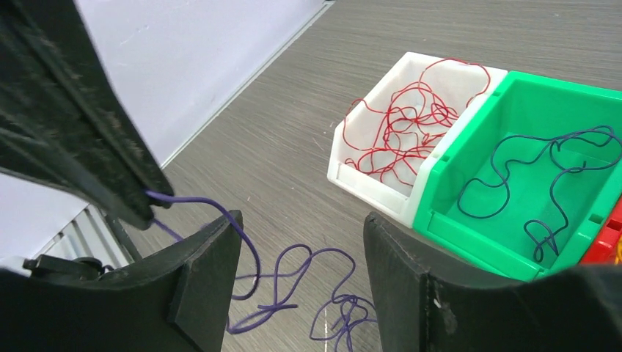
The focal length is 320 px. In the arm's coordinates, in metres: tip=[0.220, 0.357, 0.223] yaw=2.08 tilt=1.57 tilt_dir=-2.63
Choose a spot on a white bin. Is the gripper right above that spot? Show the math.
White bin: pixel (367, 158)
Spot straight below the gripper: (385, 329)
Gap right in the image ≈ 0.012 m, ignoring height (the point only appears left of the landing spot because of the viewpoint)
Gap up in the image ≈ 0.204 m
Image right, in the arm's axes = (cos(yaw), sin(yaw)) = (cos(2.08), sin(2.08)) = (-0.487, 0.873)
Image up, in the arm's axes = (-sin(yaw), cos(yaw)) = (-0.873, -0.487)
Move = gap right × image right + gap up × image up = 0.012 × (-0.487, 0.873) + 0.204 × (-0.873, -0.487) = (-0.184, -0.089) m
New position = tip + move = (0.220, 0.357) + (-0.184, -0.089) = (0.036, 0.268) m
Distance to move = √((-0.184)² + (-0.089)²) = 0.204 m
Lined up (within 0.02 m)? 0.204 ≥ 0.02, so no
